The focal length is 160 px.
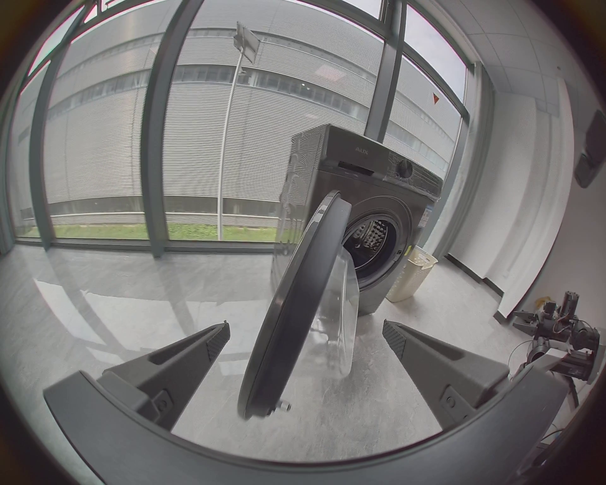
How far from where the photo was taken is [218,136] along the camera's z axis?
0.849 metres

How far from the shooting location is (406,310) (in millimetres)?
992

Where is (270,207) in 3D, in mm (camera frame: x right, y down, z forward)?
(-230, -256, 1206)

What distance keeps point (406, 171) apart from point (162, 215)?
4.547 ft

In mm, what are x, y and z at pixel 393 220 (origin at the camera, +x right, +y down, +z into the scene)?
(340, -79, 560)

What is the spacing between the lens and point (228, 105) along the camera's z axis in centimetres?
77.0

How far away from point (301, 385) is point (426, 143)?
2.140m

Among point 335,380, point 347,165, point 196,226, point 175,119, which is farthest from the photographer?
point 196,226

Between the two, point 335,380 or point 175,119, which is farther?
point 175,119

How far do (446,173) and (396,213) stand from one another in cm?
193.8

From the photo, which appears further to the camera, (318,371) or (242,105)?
(242,105)

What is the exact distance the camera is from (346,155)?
0.384 m

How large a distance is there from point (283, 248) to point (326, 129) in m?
0.465

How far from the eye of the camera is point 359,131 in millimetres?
1081

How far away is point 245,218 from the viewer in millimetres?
1184

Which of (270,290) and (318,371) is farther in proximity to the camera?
(270,290)

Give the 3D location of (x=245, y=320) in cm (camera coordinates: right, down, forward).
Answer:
(-27.5, 38.8, 73.3)

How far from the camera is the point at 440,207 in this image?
1673 millimetres

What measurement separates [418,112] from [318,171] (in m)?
1.572

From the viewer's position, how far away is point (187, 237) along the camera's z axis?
3.599 ft

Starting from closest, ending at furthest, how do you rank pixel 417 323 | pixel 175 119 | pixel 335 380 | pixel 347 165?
pixel 347 165
pixel 335 380
pixel 175 119
pixel 417 323

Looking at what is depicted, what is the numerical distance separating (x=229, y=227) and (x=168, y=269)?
0.528 meters

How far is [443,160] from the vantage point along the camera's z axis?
4.695 ft
